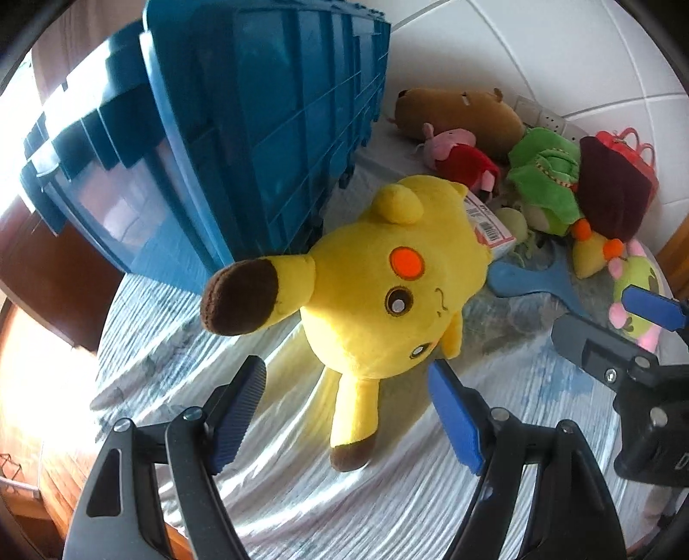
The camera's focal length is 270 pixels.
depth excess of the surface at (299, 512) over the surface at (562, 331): 104 millimeters
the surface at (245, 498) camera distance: 188 millimeters
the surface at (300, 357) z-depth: 268 millimeters
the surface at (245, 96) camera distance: 89 millimeters
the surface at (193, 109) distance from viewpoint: 69 millimeters
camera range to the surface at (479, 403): 77 millimeters
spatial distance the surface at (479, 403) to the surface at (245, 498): 246 millimeters
